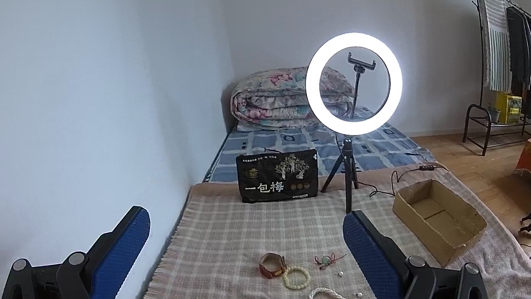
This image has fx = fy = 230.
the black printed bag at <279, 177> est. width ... 147 mm
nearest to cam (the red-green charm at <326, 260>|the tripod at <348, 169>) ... The red-green charm
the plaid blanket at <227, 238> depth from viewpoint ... 546 mm
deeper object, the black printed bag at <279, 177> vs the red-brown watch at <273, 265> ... The black printed bag
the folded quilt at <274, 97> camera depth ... 1285 mm
